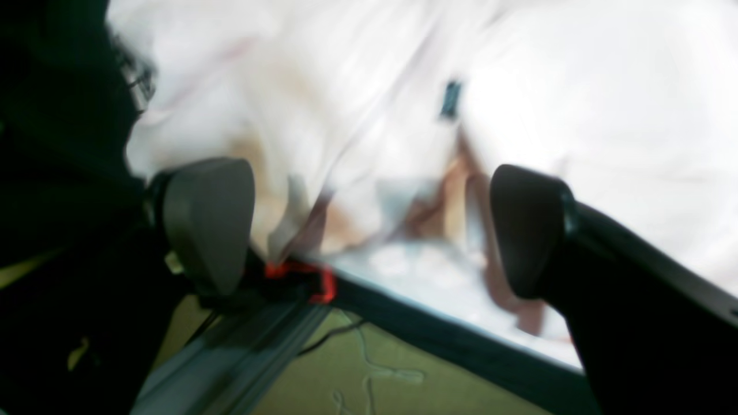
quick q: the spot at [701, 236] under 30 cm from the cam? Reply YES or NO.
YES
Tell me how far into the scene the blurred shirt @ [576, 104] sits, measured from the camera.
14.6 cm
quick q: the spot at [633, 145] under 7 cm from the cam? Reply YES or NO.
NO
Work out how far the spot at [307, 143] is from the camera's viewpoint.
18.1 cm
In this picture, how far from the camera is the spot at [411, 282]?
19.9 cm
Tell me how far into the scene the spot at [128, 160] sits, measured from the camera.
23.5 cm
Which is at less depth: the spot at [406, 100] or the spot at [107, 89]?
the spot at [406, 100]
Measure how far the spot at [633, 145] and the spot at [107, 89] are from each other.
34.8 cm
